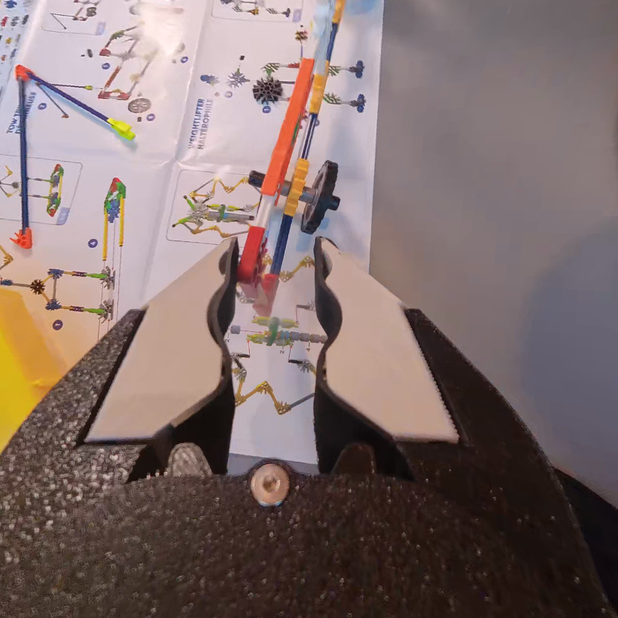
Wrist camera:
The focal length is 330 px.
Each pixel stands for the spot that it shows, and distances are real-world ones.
Question: Give me the direct distance from the spot at (523, 83) to the spot at (264, 232). No need to be exact.
Answer: 0.25 m

Question: Estimate how far from the lens the spot at (523, 83) is. No need to be exact.
Answer: 0.24 m

Question: Distance of the spot at (308, 308) from the lens? No need to be exact.
Answer: 0.21 m

Question: Tell me whether the spot at (279, 185) is closer to the camera than the spot at (498, 104).
Answer: Yes

Question: what is distance of the spot at (552, 209) to the camera
No need to be exact.
Answer: 0.23 m

